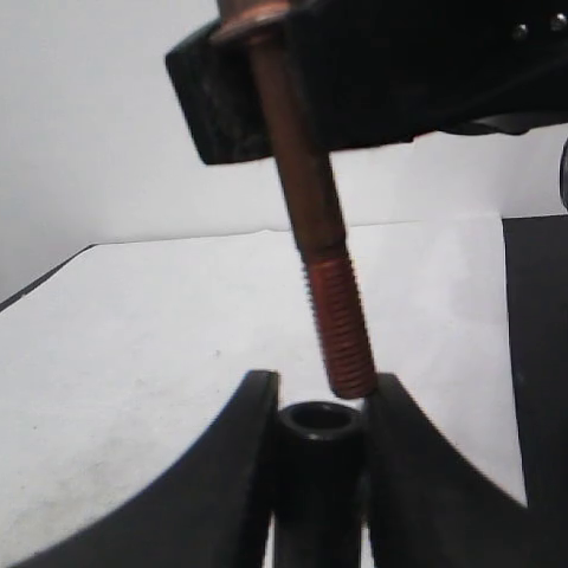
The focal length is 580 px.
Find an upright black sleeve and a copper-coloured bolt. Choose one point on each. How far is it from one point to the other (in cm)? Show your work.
Upright black sleeve: at (320, 468), depth: about 10.1 cm
Copper-coloured bolt: at (308, 201), depth: about 10.1 cm
Gap in the image plane: about 4.6 cm
Depth gap = 10.1 - 10.1 = 0.0 cm
Straight-line distance = sqrt(gap in the image plane^2 + depth gap^2) = sqrt(4.6^2 + 0.0^2) = 4.6 cm
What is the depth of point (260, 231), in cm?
83.0
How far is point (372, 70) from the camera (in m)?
0.093
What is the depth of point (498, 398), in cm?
41.3
